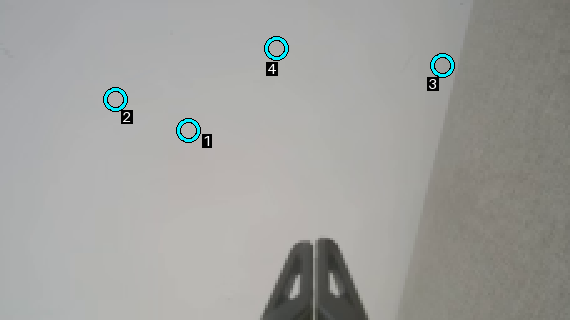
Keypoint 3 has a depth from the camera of 55.4 centimetres.
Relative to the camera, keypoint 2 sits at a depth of 54.1 centimetres.
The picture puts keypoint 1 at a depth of 54.8 centimetres.
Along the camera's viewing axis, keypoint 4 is 52.5 centimetres out.
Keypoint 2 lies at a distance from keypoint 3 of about 47.8 centimetres.
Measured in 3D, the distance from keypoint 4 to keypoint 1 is 17.1 centimetres.
